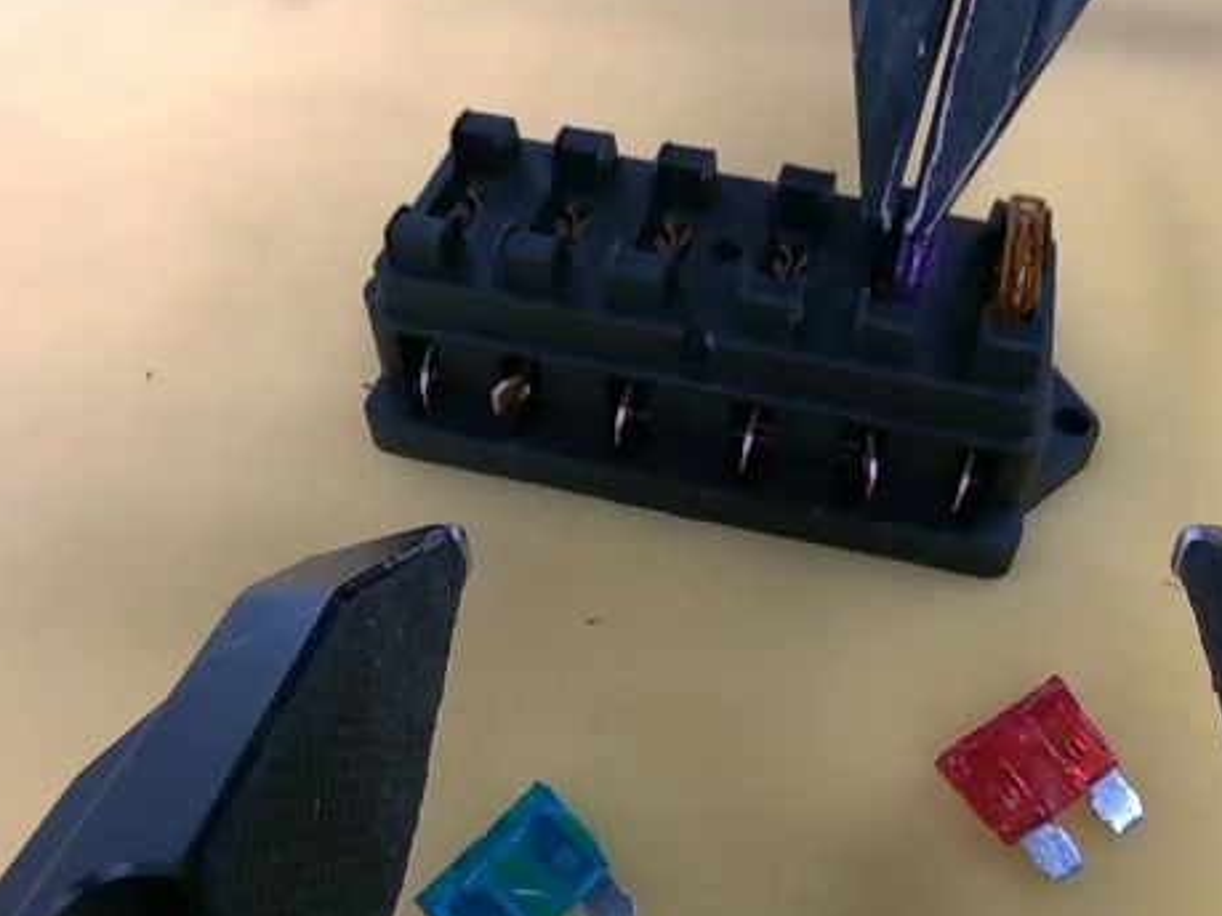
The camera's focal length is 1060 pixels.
- Of the red fuse at (x=1036, y=757) and the teal fuse at (x=536, y=866), how many sit further left in the photo than the teal fuse at (x=536, y=866): none or one?
- none
- If a laser pointer's dot moved from the red fuse at (x=1036, y=757) to the teal fuse at (x=536, y=866) on a screen displaying this picture, would it travel left or right?
- left
